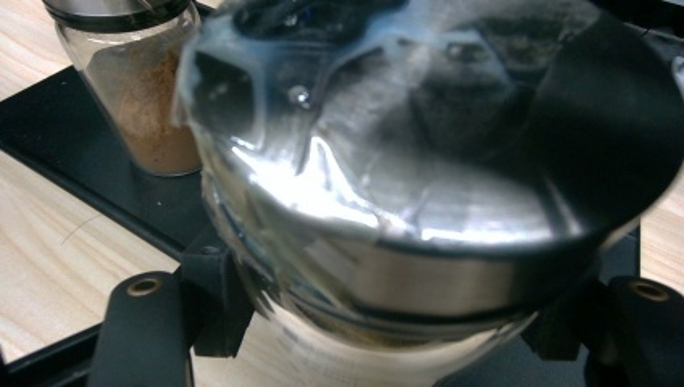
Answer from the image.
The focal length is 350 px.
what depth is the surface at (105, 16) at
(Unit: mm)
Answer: 151 mm.
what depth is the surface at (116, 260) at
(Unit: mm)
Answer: 177 mm.
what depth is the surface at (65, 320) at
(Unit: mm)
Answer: 159 mm.
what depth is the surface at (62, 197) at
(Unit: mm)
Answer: 197 mm.
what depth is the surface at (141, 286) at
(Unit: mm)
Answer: 66 mm.
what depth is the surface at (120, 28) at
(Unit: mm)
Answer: 155 mm.
